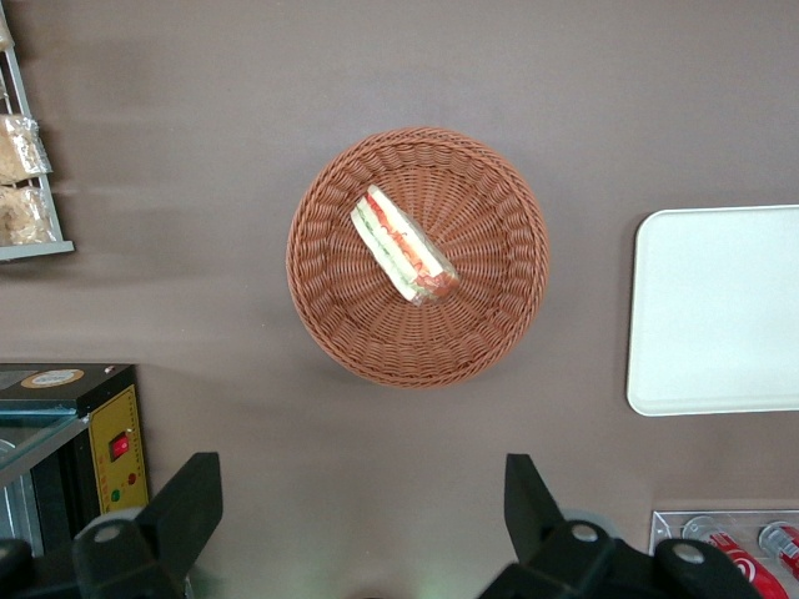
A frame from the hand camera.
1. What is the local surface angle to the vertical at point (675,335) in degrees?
90°
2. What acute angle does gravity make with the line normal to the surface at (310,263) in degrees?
58°
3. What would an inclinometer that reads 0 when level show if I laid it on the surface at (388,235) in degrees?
46°
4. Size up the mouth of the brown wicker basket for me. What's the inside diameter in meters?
0.275 m
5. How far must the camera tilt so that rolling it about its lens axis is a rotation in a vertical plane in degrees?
79°
